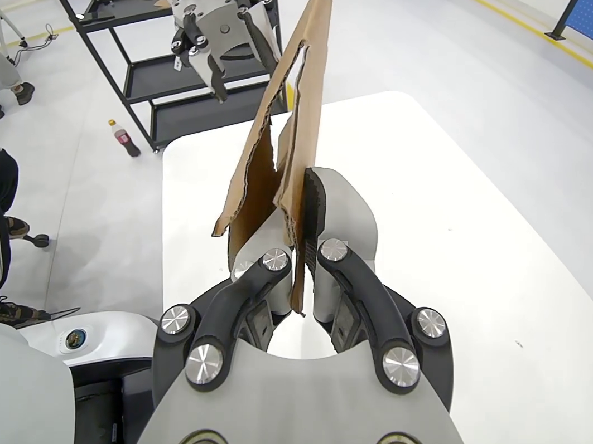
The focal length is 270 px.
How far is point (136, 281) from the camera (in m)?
1.099
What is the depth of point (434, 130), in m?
0.570
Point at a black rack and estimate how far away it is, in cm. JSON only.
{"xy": [125, 11], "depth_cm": 95.7}
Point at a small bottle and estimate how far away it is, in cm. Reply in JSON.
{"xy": [125, 137], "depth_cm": 143.7}
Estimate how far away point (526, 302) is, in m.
0.366
